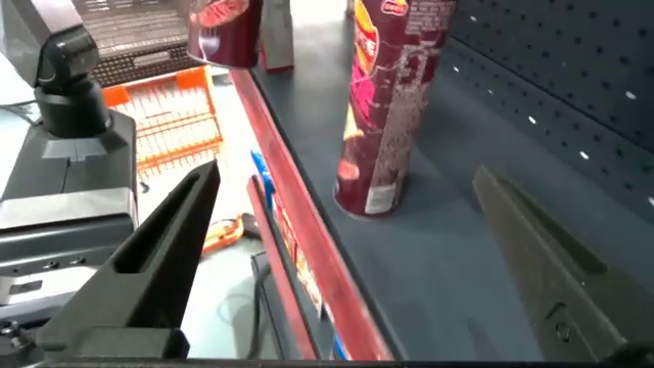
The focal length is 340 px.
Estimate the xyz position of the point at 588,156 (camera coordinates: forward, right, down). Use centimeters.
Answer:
(36.4, 29.0, -2.9)

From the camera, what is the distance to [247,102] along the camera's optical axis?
1.559ft

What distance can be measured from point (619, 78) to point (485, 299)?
0.260 meters

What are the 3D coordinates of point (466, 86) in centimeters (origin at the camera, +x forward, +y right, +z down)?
(50.5, 21.4, -14.7)

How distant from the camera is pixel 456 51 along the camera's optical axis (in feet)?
1.684

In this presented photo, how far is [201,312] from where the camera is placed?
4.150ft

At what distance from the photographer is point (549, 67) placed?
0.384m

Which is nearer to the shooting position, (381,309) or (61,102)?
(381,309)

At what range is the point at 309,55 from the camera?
1.885ft

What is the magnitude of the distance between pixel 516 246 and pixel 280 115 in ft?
1.266

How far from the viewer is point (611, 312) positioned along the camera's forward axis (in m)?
0.068

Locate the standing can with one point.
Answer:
(393,102)

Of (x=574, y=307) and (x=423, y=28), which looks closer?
(x=574, y=307)

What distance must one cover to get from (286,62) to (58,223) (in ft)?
1.238

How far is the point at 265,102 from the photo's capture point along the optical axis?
47.5 centimetres

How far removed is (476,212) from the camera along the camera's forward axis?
1.101 feet

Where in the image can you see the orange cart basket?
(169, 123)

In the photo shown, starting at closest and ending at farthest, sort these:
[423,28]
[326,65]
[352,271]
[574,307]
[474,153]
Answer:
[574,307] → [423,28] → [352,271] → [474,153] → [326,65]

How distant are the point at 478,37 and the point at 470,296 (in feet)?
1.223
